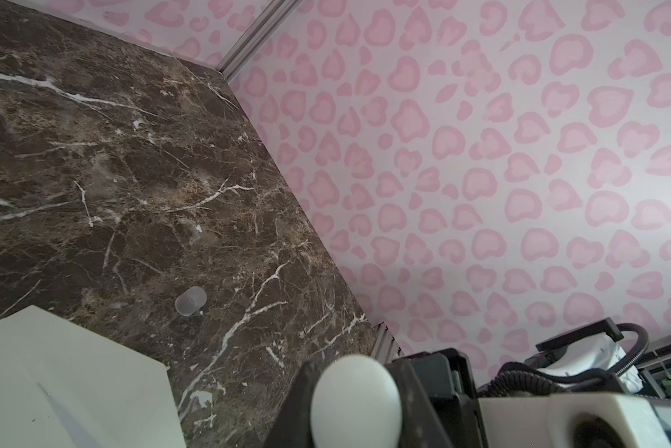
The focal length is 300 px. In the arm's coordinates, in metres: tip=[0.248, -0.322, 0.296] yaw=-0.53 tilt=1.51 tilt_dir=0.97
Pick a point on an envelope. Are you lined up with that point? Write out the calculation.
Envelope: at (33, 402)
Spot straight below the gripper: below the image
Gap right in the image ≈ -0.040 m
Gap up in the image ≈ 0.070 m
Image right, in the arm's axes = (cos(yaw), sin(yaw)) = (cos(-0.53), sin(-0.53)) = (0.863, -0.506)
Image up, in the arm's axes = (-sin(yaw), cos(yaw)) = (0.506, 0.863)
Move = gap right * image right + gap up * image up = -0.040 * (0.863, -0.506) + 0.070 * (0.506, 0.863) = (0.001, 0.081) m
New position = tip + move = (0.248, -0.322) + (0.001, 0.081) = (0.249, -0.241) m
Distance to move = sqrt(0.001^2 + 0.081^2) = 0.081 m
Lined up (within 0.02 m)? 0.081 >= 0.02, so no
